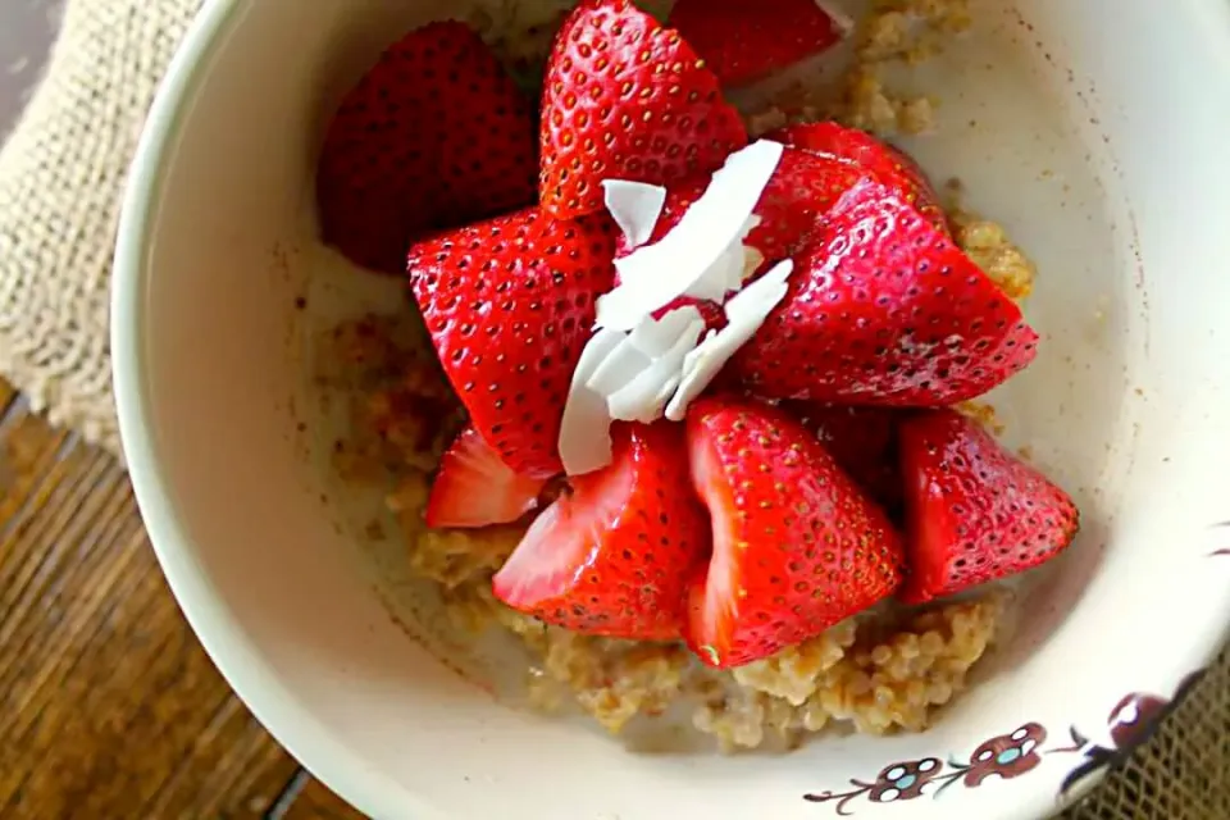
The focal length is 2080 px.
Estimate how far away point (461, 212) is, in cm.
28.2
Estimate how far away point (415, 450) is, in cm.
29.0
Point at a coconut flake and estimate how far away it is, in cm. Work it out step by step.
Location: (691, 240)
Edge pixels: (607, 327), (782, 145)
Size in the image = √((782 − 607)² + (327 − 145)²) = 252 px
Real size ≈ 3.1 cm
Depth = focal length × real size ÷ size in the image = 2080 × 3.1 ÷ 252 = 25.6 cm
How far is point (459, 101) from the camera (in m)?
0.28
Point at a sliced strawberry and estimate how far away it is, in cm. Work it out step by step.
Location: (885, 315)
Edge pixels: (765, 323), (1019, 313)
Size in the image = √((1019 − 765)² + (323 − 313)²) = 254 px
Real size ≈ 3.2 cm
Depth = focal length × real size ÷ size in the image = 2080 × 3.2 ÷ 254 = 26.2 cm
